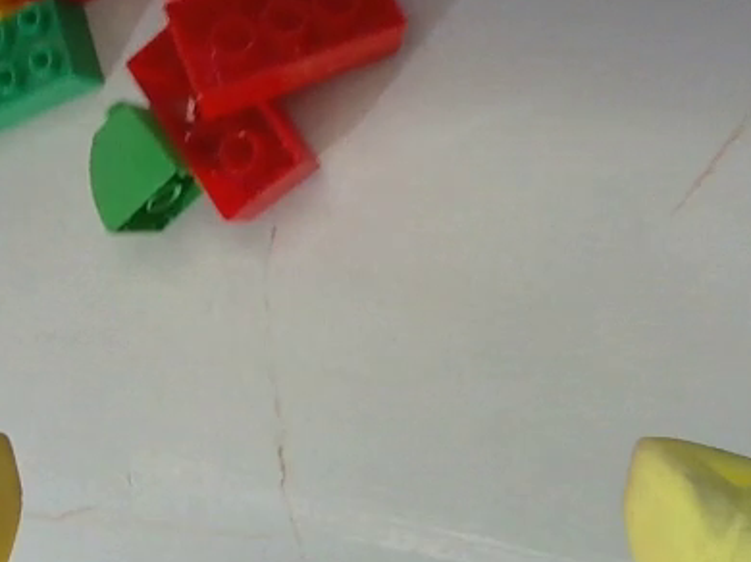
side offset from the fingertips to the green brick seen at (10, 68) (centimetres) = left by 10.7
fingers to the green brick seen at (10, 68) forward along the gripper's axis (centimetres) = 18.3
